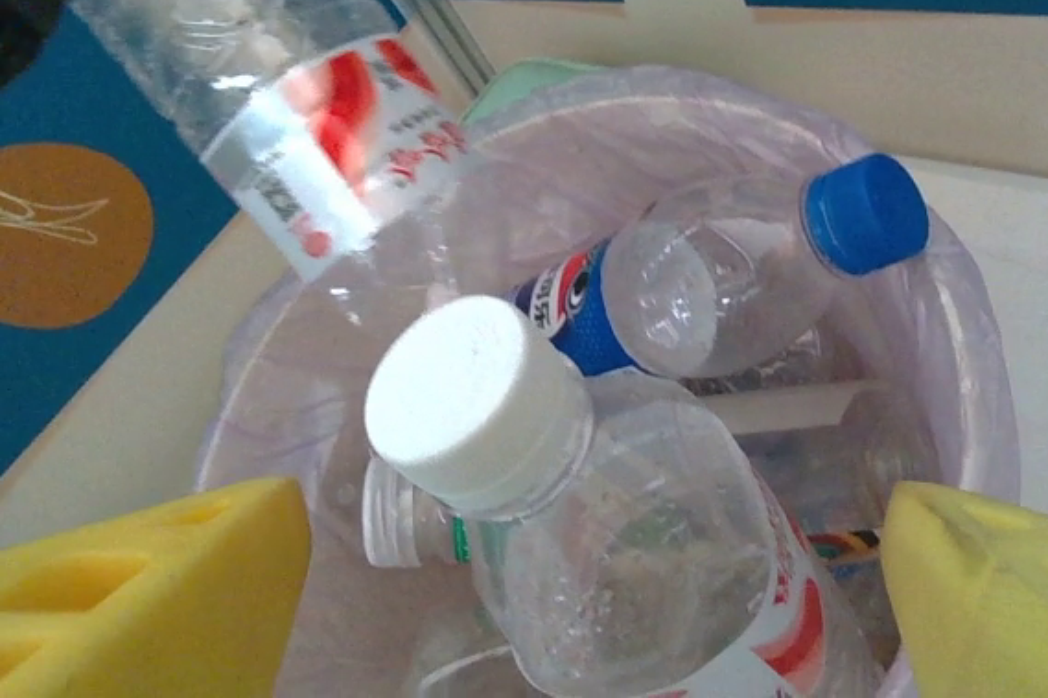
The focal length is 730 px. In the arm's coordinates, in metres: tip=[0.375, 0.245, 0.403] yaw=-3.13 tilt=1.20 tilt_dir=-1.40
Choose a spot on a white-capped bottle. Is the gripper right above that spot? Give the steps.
White-capped bottle: at (627, 533)
Going straight down, the gripper lands at: (709, 615)
Error right in the image ≈ -0.009 m
Error up in the image ≈ 0.011 m
Image right, in the arm's axes = (cos(yaw), sin(yaw)) = (cos(-3.13), sin(-3.13)) = (-1.000, -0.012)
Image up, in the arm's axes = (-sin(yaw), cos(yaw)) = (0.012, -1.000)
Move = error right × image right + error up × image up = -0.009 × (-1.000, -0.012) + 0.011 × (0.012, -1.000) = (0.009, -0.011) m
Target = tip + move = (0.375, 0.245) + (0.009, -0.011) = (0.384, 0.234) m
Length of the move = √(0.009² + (-0.011)²) = 0.014 m
Lined up (within 0.02 m)? 0.014 < 0.02, so yes
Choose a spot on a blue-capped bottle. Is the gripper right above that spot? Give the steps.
Blue-capped bottle: at (737, 277)
Going straight down, the gripper lands at: (709, 615)
Error right in the image ≈ 0.010 m
Error up in the image ≈ 0.100 m
Image right, in the arm's axes = (cos(yaw), sin(yaw)) = (cos(-3.13), sin(-3.13)) = (-1.000, -0.012)
Image up, in the arm's axes = (-sin(yaw), cos(yaw)) = (0.012, -1.000)
Move = error right × image right + error up × image up = 0.010 × (-1.000, -0.012) + 0.100 × (0.012, -1.000) = (-0.009, -0.100) m
Target = tip + move = (0.375, 0.245) + (-0.009, -0.100) = (0.366, 0.145) m
Length of the move = √((-0.009)² + (-0.100)²) = 0.100 m
Lined up (within 0.02 m)? 0.100 ≥ 0.02, so no
